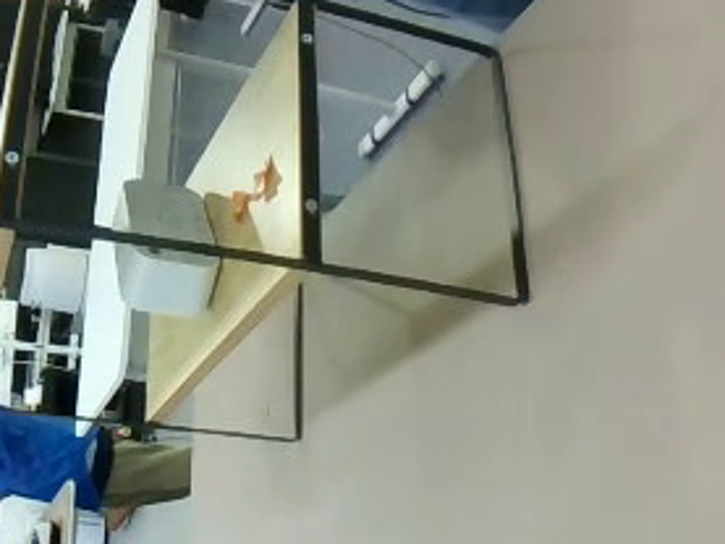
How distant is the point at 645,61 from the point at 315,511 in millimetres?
538

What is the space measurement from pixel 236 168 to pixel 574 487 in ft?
1.052

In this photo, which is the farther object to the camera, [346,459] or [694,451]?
[346,459]

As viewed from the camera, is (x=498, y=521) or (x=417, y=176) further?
(x=417, y=176)

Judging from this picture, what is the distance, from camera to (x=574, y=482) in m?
0.553

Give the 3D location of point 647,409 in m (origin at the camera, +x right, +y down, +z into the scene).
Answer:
(0.158, 0.071, 0.508)

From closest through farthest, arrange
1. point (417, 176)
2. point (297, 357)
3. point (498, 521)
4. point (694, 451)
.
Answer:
1. point (694, 451)
2. point (498, 521)
3. point (417, 176)
4. point (297, 357)

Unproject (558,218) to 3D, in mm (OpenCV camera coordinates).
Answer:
(129, -37, 623)

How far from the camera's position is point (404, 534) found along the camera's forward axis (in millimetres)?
732

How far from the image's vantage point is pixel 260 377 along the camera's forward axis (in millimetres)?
1116

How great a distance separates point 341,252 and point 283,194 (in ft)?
1.194

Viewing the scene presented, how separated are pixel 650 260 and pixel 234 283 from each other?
279mm

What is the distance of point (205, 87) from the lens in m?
2.203

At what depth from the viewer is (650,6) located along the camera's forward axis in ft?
1.838

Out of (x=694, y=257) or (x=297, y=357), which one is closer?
(x=694, y=257)

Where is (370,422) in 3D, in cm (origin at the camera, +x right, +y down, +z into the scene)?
(0.8, 12.9, 81.8)

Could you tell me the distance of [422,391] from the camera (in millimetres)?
746

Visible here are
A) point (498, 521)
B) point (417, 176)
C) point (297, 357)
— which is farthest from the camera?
point (297, 357)

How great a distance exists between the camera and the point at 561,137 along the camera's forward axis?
24.78 inches

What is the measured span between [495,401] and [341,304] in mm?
302

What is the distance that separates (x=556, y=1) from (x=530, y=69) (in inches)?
2.11

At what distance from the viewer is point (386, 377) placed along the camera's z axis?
0.805 metres

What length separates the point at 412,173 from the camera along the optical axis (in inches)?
32.55
